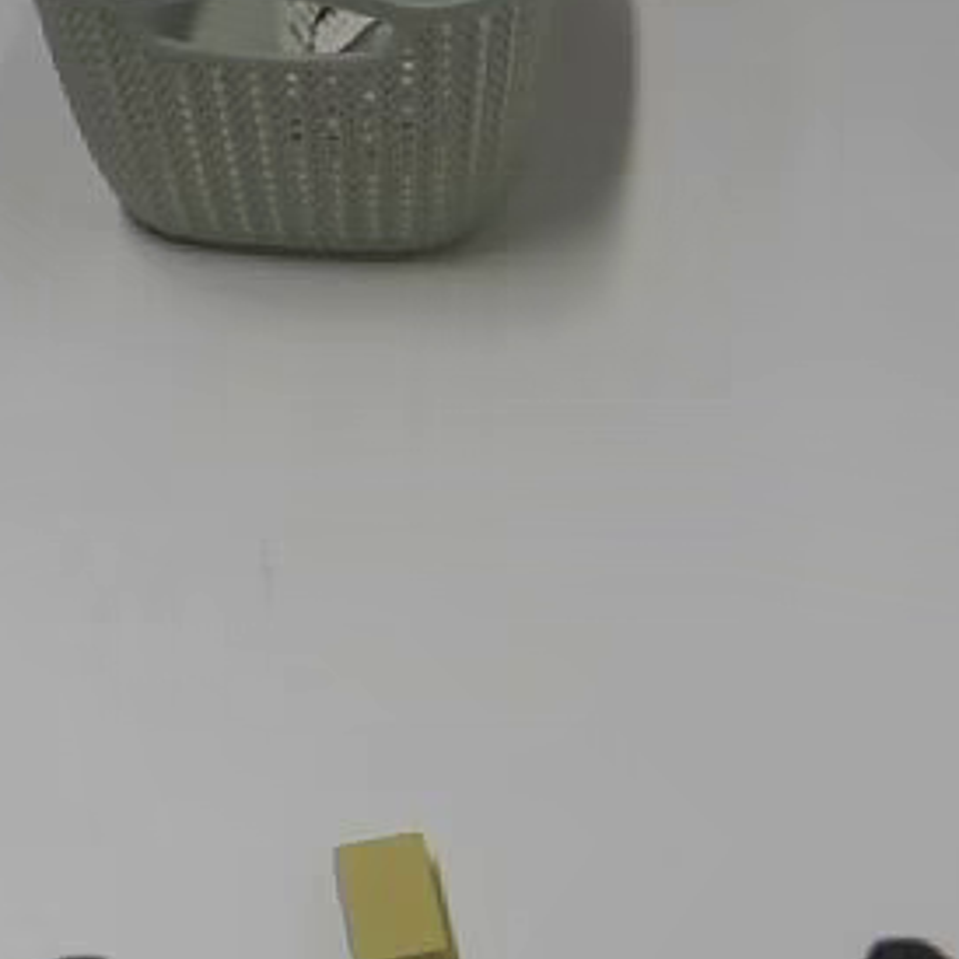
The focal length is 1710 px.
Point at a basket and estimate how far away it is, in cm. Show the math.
Position in the image: (232, 141)
Edges: (71, 103), (533, 103)
Size in pixels = 533 - 71 = 462 px
Physical size ≈ 13.2 cm
Depth = focal length · physical size / size in pixels = 1710 · 13.2 / 462 = 48.9 cm
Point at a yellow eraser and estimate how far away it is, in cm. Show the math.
Position in the image: (386, 876)
Edges: (346, 919), (442, 900)
Size in pixels = √((442 - 346)² + (919 - 900)²) = 98 px
Physical size ≈ 2.1 cm
Depth = focal length · physical size / size in pixels = 1710 · 2.1 / 98 = 36.6 cm
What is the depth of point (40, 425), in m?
0.481
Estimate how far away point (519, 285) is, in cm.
52.3
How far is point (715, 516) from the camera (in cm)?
46.5
